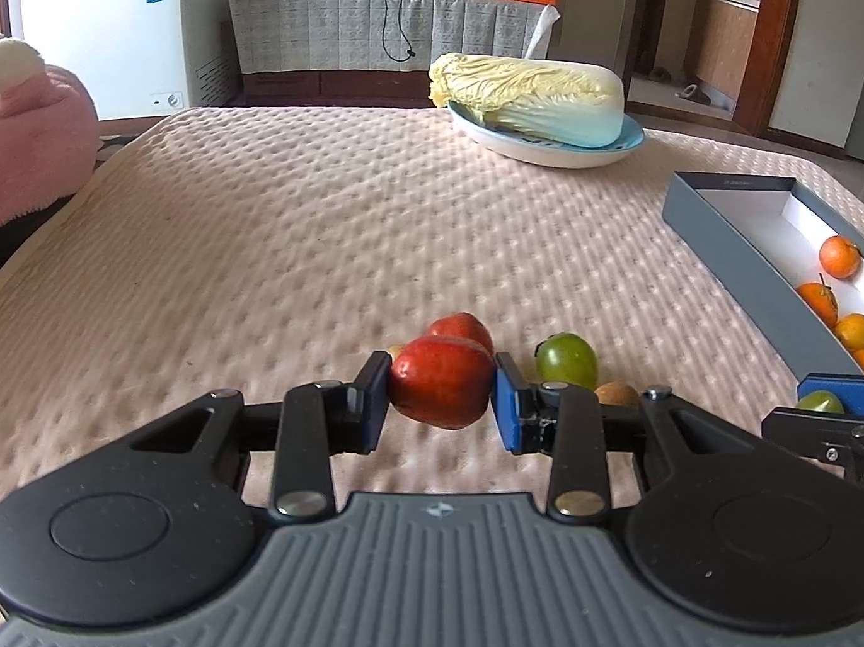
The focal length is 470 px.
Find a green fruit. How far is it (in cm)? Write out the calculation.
Location: (563, 357)
Opposite edges: (535, 352), (598, 364)
Apparent size = √((598 − 535)² + (364 − 352)²) = 64 px
Physical size ≈ 3.0 cm
Depth = focal length × physical size ÷ apparent size = 470 × 3.0 ÷ 64 = 22.0 cm
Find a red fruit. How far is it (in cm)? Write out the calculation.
Location: (441, 377)
Opposite edges: (433, 425), (448, 336)
Apparent size = √((448 − 433)² + (425 − 336)²) = 90 px
Physical size ≈ 2.8 cm
Depth = focal length × physical size ÷ apparent size = 470 × 2.8 ÷ 90 = 14.6 cm
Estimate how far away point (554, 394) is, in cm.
10.4
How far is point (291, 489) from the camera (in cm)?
6.1
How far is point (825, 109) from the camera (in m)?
2.147
